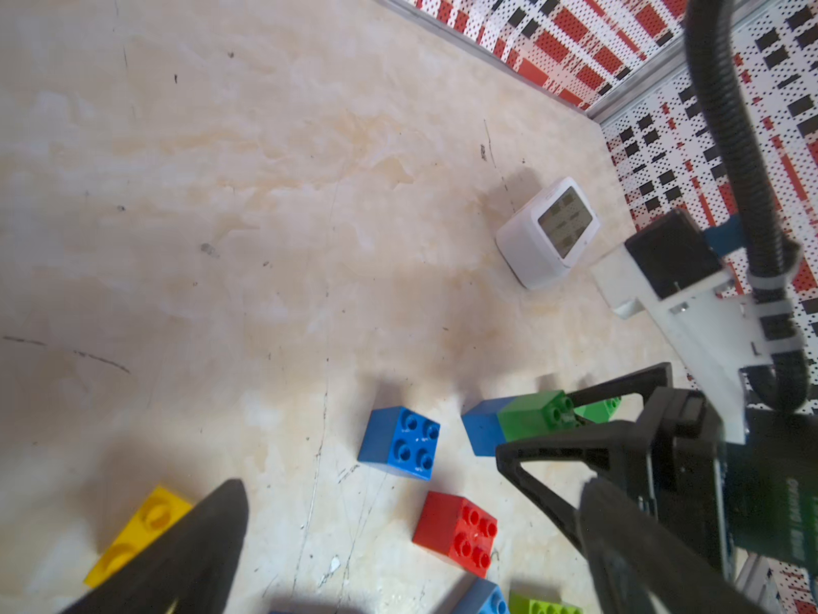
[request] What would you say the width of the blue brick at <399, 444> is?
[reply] 46 mm
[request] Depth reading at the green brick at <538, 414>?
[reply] 222 mm
